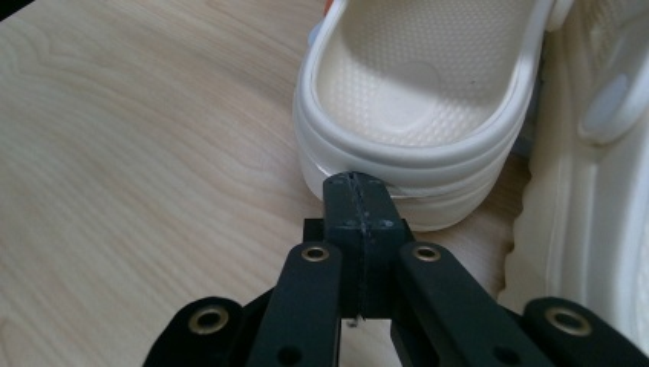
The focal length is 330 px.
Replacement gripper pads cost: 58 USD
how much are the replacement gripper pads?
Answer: The replacement gripper pads cost 58 USD.
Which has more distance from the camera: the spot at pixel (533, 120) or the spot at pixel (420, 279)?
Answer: The spot at pixel (533, 120)
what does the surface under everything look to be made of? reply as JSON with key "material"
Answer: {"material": "wood or wood-look laminate"}
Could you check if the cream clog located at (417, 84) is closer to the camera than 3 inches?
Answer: No
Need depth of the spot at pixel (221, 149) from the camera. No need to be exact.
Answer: 7 inches
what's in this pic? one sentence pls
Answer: A black gripper is closed at the heel of a cream clog-style shoe on a light wood-grain surface, with another cream shoe partly visible on the right.
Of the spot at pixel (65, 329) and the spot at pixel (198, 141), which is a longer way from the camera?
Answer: The spot at pixel (198, 141)
